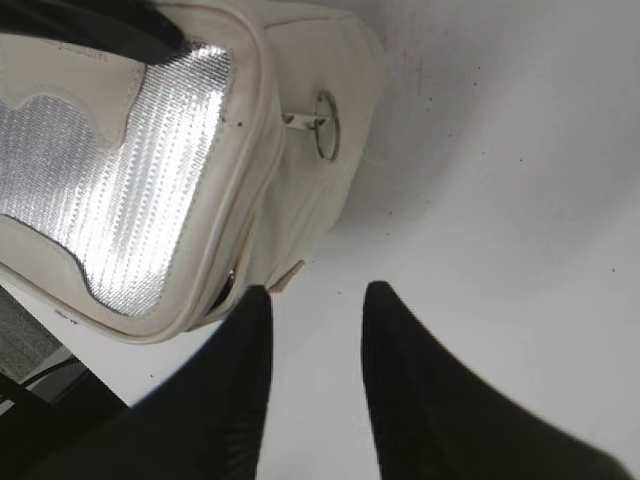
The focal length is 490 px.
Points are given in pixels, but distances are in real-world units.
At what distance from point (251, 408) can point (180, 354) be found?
30.0 centimetres

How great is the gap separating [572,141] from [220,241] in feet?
0.67

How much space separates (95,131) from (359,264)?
188 mm

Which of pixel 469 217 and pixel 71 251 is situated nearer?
pixel 71 251

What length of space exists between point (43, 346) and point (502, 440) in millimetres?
1656

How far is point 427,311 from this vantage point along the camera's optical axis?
11.90 inches

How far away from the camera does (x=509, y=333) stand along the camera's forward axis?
0.943 ft

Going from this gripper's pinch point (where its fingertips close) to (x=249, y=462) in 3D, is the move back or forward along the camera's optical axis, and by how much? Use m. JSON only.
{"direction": "back", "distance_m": 0.030}

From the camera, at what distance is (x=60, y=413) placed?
0.65 m

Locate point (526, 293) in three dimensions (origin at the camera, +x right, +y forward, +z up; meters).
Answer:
(0.116, 0.281, -0.041)

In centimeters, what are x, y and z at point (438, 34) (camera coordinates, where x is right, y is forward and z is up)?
(6.6, 28.1, 10.7)

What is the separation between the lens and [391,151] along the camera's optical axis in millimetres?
297

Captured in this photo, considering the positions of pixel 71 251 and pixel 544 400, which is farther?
pixel 544 400

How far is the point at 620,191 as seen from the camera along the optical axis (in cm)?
25.9

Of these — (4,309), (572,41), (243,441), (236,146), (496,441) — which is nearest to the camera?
(496,441)

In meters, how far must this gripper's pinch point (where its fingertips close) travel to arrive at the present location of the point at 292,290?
0.21

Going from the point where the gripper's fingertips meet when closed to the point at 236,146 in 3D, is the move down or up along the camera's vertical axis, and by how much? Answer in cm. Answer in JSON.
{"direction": "up", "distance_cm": 4.8}

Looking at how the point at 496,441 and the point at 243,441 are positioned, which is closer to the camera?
the point at 496,441

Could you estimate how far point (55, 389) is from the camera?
702 mm

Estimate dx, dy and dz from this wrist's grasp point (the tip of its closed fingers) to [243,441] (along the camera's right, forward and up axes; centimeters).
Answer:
(-1.2, -3.7, -1.2)

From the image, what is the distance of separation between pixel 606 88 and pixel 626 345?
0.451 ft

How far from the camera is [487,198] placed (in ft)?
0.92

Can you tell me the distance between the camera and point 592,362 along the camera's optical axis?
10.80 inches

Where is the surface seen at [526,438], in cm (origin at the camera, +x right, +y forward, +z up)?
(2.6, 6.2, -2.7)

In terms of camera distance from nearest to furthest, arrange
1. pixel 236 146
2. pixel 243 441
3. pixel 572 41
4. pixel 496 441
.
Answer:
pixel 496 441, pixel 243 441, pixel 236 146, pixel 572 41

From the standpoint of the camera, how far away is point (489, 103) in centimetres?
27.5

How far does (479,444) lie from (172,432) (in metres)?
0.04
